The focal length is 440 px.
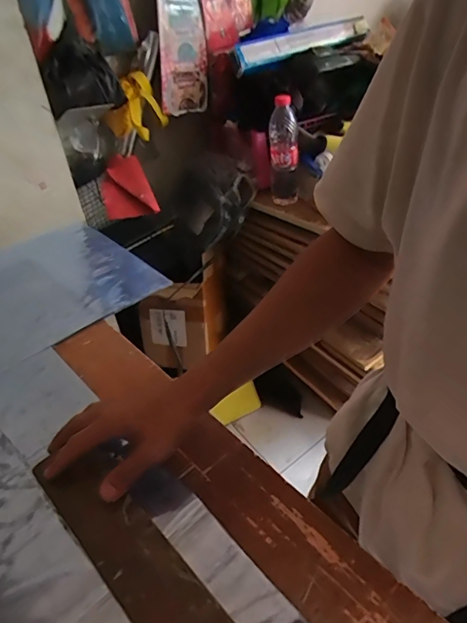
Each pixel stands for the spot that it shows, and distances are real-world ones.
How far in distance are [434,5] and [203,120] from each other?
1004mm

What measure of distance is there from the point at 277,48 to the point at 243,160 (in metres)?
0.31

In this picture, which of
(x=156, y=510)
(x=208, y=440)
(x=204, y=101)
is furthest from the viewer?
(x=204, y=101)

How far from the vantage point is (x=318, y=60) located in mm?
1095

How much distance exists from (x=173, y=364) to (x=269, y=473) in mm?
836

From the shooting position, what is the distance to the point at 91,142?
1.06m

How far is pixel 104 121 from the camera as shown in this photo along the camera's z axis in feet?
3.55

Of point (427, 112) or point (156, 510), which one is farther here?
point (156, 510)

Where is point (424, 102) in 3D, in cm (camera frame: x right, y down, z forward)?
(12.5, -13.7, 29.2)

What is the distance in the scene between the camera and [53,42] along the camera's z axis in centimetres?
89.8

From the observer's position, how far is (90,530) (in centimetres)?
38.7

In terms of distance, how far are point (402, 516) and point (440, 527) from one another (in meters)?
0.04

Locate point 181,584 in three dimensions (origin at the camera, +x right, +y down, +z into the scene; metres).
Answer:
(-0.041, 0.217, 0.354)

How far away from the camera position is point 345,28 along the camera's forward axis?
1193 mm

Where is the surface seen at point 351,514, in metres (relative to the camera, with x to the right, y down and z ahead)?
(0.148, 0.256, 0.560)

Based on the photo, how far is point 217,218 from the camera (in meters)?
1.13

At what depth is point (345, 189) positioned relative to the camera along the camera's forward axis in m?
0.40

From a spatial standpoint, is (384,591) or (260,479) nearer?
(384,591)

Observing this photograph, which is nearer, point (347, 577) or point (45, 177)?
point (347, 577)

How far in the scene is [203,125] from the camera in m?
1.21

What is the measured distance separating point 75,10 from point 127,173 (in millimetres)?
333

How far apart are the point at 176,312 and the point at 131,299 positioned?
0.51 meters

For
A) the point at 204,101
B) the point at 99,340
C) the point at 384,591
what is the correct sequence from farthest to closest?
the point at 204,101
the point at 99,340
the point at 384,591
